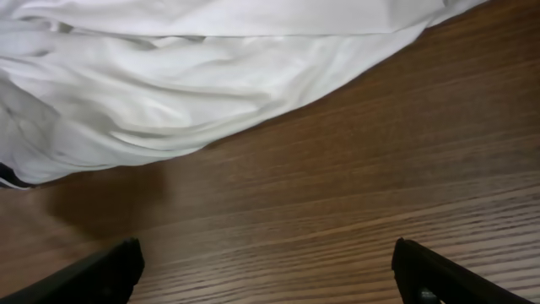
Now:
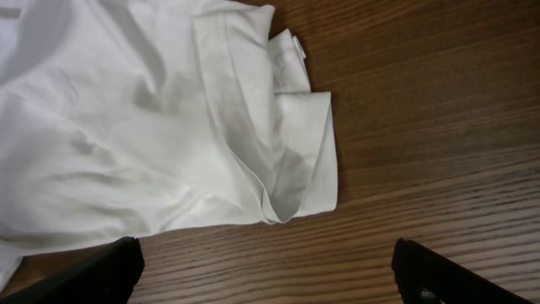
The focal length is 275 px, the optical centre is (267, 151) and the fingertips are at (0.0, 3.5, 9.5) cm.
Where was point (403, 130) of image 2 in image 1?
[404, 157]
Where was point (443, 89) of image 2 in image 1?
[441, 118]
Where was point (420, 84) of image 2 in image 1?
[419, 114]
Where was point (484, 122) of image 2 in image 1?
[481, 150]
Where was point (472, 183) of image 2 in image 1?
[473, 208]
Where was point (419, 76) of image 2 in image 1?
[418, 106]
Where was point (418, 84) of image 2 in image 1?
[417, 114]
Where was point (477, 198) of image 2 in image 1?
[478, 223]
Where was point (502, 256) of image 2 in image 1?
[505, 280]
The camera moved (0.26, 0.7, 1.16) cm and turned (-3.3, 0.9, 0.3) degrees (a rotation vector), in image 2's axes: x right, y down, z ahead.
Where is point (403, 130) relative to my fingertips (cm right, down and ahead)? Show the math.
In image 1: (404, 157)
Lens distortion: small
Without the rotation = (404, 157) rotated by (3.3, -0.9, -0.3) degrees = (399, 140)
Shift in y = 140 − 130 = 10 px
Pixels from centre = 140 − 151 = -11 px
Depth = (focal length × move down − pixels from centre × move ahead) / shift = (275 × 0.7 − (-11) × 1.16) / 10 = (192.5 − (-12.76)) / 10 = 205.26 / 10 = 20.5 cm
Right of the camera = (x − centre x) × depth / focal length = (403 − 267) × 20.5 / 275 = 10.1 cm
Down from the camera = (y − centre y) × depth / focal length = (130 − 151) × 20.5 / 275 = -1.6 cm
Offset = (right, down, depth) − fingertips = (10.1, -1.6, 20.5) − (0.0, 3.5, 9.5) = (10.1, -5.1, 11.0) cm
Between the fingers? no
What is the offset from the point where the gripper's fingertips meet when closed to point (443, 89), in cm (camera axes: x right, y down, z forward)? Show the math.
In image 1: (441, 118)
Lens distortion: small, but there's too little parallax to triangulate reliably
Depth ≈ 18.9 cm
Right of the camera = (x − centre x) × depth / focal length = (443 − 267) × 18.9 / 275 = 12.1 cm
Down from the camera = (y − centre y) × depth / focal length = (89 − 151) × 18.9 / 275 = -4.3 cm
Offset = (right, down, depth) − fingertips = (12.1, -4.3, 18.9) − (0.0, 3.5, 9.5) = (12.1, -7.8, 9.4) cm
Between the fingers? no
